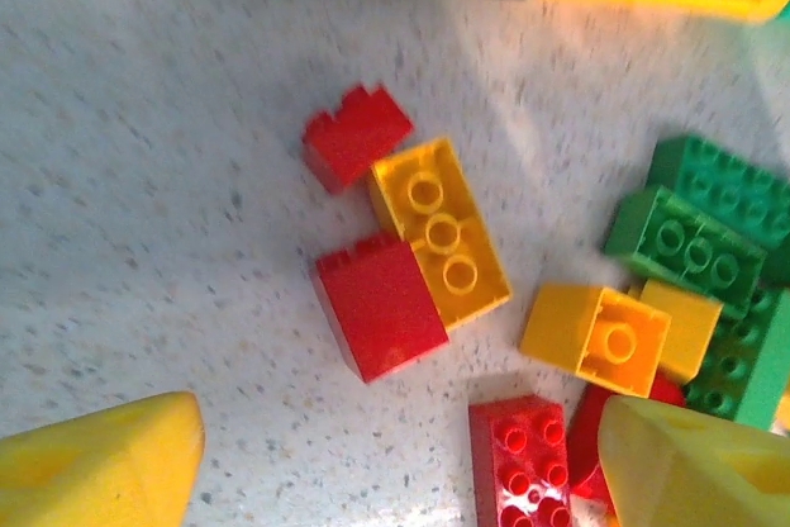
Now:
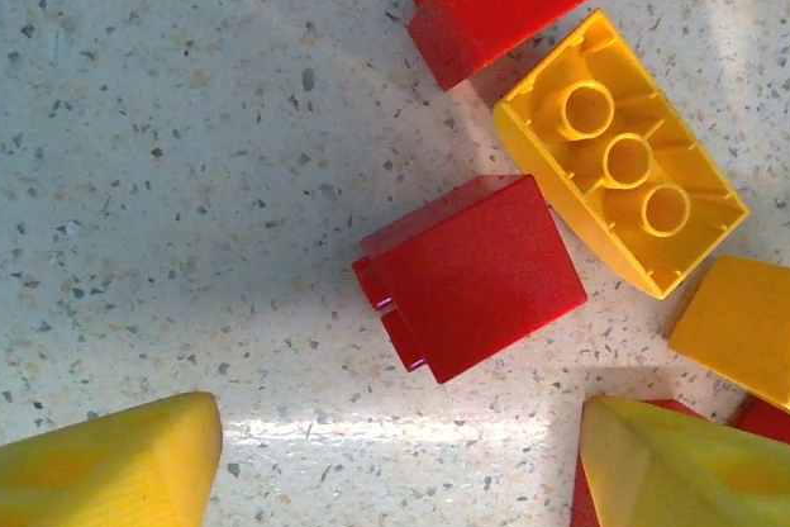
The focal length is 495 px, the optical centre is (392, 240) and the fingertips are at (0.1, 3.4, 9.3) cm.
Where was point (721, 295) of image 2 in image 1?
[547, 311]
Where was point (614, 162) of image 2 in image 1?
[433, 234]
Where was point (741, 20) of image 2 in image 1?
[526, 129]
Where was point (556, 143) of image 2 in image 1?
[407, 215]
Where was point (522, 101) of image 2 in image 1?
[388, 185]
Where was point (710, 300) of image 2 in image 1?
[541, 315]
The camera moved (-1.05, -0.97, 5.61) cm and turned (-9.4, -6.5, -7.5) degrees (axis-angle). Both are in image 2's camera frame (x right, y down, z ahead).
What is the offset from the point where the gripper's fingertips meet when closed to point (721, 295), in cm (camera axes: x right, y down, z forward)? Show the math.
Same point in image 1: (547, 311)
Lens distortion: small
With the camera's turn undone = (547, 311) rotated by (9.4, 6.5, 7.5) degrees = (603, 255)
Shift in x = 603 − 721 = -118 px
Pixels from centre = 603 − 392 = 211 px
Depth = (focal length × move right − pixels from centre × move ahead) / shift = (495 × (-1.05) − 211 × 5.61) / (-118) = (-519.75 − 1183.71) / (-118) = -1703.46 / (-118) = 14.4 cm
Right of the camera = (x − centre x) × depth / focal length = (721 − 392) × 14.4 / 495 = 9.6 cm
Down from the camera = (y − centre y) × depth / focal length = (295 − 240) × 14.4 / 495 = 1.6 cm
From the fingertips = (right, down, depth) − fingertips = (9.6, 1.6, 14.4) − (0.1, 3.4, 9.3) = (9.5, -1.8, 5.1) cm
Would closing now pinch that exact spot? no
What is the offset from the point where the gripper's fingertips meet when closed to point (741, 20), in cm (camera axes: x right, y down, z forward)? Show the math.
Same point in image 1: (526, 129)
Lens distortion: small
With the camera's turn undone = (526, 129) rotated by (9.4, 6.5, 7.5) degrees = (618, 58)
Shift in x = 618 − 741 = -123 px
Pixels from centre = 618 − 392 = 226 px
Depth = (focal length × move right − pixels from centre × move ahead) / shift = (495 × (-1.05) − 226 × 5.61) / (-123) = (-519.75 − 1267.86) / (-123) = -1787.61 / (-123) = 14.5 cm
Right of the camera ≈ 10.3 cm
Down from the camera ≈ -6.6 cm
From the fingertips = (right, down, depth) − fingertips = (10.3, -6.6, 14.5) − (0.1, 3.4, 9.3) = (10.2, -10.0, 5.2) cm
Would closing now pinch that exact spot? no
